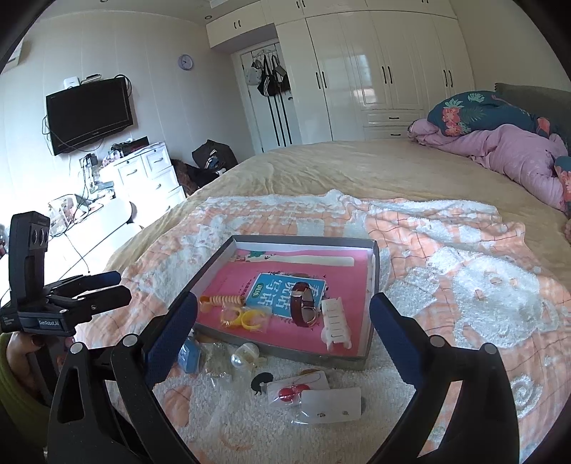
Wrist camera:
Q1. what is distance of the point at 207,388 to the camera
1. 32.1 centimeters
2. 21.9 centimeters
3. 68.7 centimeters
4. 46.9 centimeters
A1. 2.

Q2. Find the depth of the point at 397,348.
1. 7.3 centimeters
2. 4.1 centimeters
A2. 1.

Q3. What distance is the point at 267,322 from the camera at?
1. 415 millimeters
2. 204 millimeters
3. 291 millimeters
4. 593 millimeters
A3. 3.

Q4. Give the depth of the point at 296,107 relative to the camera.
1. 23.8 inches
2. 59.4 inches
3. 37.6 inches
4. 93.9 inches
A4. 4.

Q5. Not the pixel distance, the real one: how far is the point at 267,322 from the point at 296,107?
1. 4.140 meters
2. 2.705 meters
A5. 2.

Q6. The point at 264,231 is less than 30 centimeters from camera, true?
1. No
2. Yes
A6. 1.

